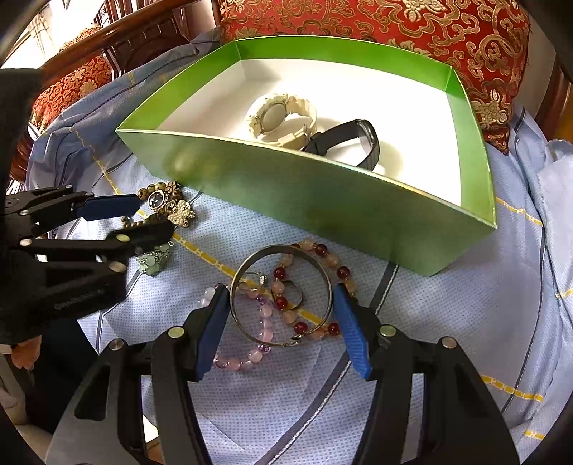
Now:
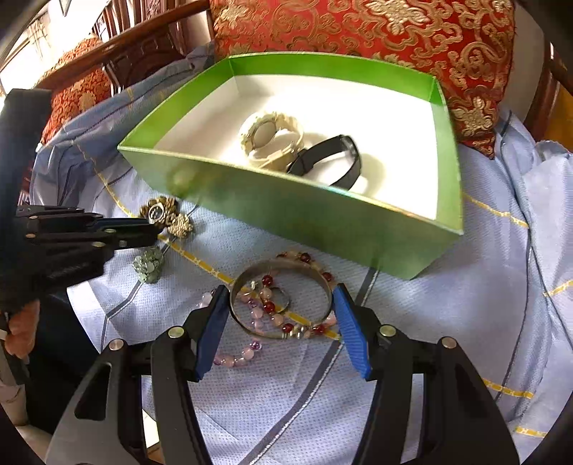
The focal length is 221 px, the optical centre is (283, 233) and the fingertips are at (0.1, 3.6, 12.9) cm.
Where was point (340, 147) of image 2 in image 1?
[356, 132]
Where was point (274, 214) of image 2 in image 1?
[286, 199]
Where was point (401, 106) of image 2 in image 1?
[416, 94]
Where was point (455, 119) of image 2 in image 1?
[473, 110]
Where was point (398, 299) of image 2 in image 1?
[418, 297]
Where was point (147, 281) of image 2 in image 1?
[146, 273]
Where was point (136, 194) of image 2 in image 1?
[136, 181]
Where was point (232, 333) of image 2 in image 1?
[236, 333]
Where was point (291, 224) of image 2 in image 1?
[305, 212]
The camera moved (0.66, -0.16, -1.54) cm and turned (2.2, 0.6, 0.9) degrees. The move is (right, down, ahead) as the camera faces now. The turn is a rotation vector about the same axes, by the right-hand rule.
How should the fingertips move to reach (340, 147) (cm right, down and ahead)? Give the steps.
Same point in image 1: (356, 132)
Lens distortion: too large to triangulate
Estimated depth ≈ 18.4 cm
Right of the camera ≈ 5.1 cm
Down from the camera ≈ -7.7 cm
Offset = (right, down, depth) - fingertips = (5.1, -7.7, 18.4) - (0.1, 3.6, 12.9) = (5.0, -11.3, 5.5) cm
Between the fingers? no
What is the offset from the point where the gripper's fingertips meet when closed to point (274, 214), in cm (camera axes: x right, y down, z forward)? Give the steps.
Same point in image 1: (286, 199)
Lens distortion: small
With the camera's turn undone = (286, 199) rotated by (-2.2, -0.6, -0.9) degrees = (283, 208)
Disparity in x = 283 - 274 = 9 px, too small to triangulate
Estimated depth ≈ 14.0 cm
Right of the camera = (x - centre x) * depth / focal length = (274 - 283) * 14.0 / 221 = -0.6 cm
Down from the camera = (y - centre y) * depth / focal length = (214 - 233) * 14.0 / 221 = -1.2 cm
Offset = (right, down, depth) - fingertips = (-0.6, -1.2, 14.0) - (0.1, 3.6, 12.9) = (-0.7, -4.8, 1.1) cm
Between the fingers? no
